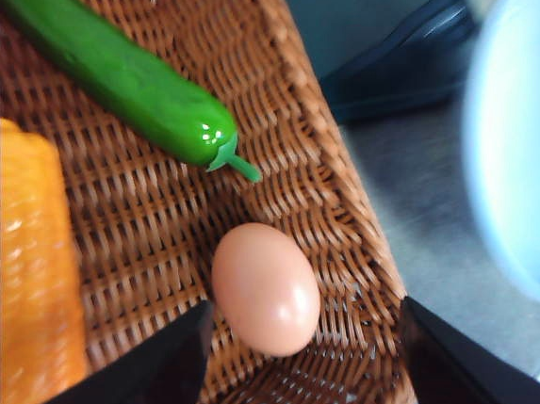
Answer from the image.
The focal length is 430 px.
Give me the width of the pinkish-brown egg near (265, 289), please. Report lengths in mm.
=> 42 mm
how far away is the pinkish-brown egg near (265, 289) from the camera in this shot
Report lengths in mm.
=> 176 mm
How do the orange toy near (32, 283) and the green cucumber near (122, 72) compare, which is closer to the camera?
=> the orange toy
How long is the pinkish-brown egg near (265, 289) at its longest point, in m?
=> 0.060 m
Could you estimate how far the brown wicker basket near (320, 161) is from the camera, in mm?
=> 198 mm
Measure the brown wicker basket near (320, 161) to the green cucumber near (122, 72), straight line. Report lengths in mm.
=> 91 mm
